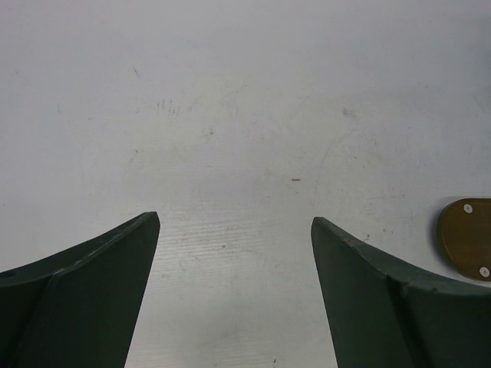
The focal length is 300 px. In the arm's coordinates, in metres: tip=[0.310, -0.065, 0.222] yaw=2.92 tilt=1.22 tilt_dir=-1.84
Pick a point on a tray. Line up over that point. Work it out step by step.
Tray: pixel (468, 238)
Where the gripper would land: (218, 260)
Error right in the image: about 0.297 m
Error up in the image: about 0.028 m
Image right, in the arm's axes = (cos(yaw), sin(yaw)) = (cos(2.92), sin(2.92)) = (-0.976, 0.220)
Image up, in the arm's axes = (-sin(yaw), cos(yaw)) = (-0.220, -0.976)
Move = error right * image right + error up * image up = 0.297 * (-0.976, 0.220) + 0.028 * (-0.220, -0.976) = (-0.296, 0.038) m
New position = tip + move = (0.310, -0.065) + (-0.296, 0.038) = (0.014, -0.027) m
Length of the move = sqrt((-0.296)^2 + 0.038^2) = 0.298 m
Lined up before the move (within 0.02 m)? 0.298 >= 0.02, so no
